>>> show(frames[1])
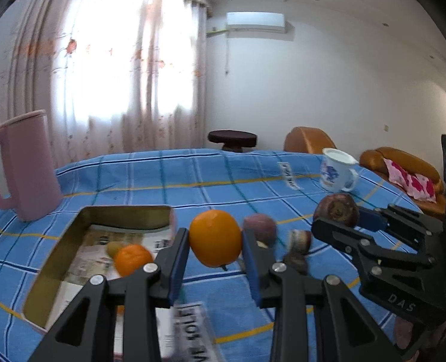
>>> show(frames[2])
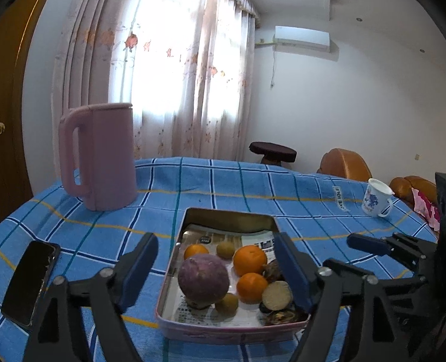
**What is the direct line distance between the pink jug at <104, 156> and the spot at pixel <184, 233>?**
20.6 centimeters.

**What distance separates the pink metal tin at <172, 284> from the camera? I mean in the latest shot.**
19.3 centimeters.

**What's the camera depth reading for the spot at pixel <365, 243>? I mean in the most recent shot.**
15.0 centimeters.

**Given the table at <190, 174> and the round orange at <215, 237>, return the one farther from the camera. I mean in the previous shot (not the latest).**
The table.

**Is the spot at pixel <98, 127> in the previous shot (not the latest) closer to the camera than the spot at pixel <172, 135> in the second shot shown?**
Yep.

